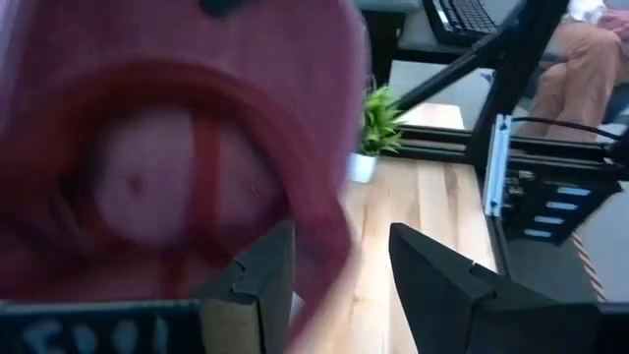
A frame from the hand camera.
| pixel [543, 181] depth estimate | 54 centimetres |
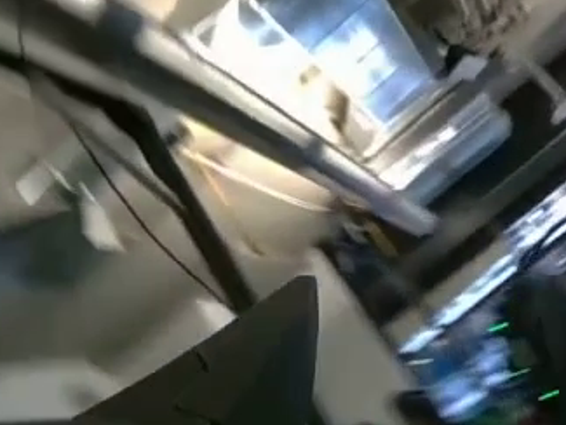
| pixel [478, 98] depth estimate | 315 centimetres |
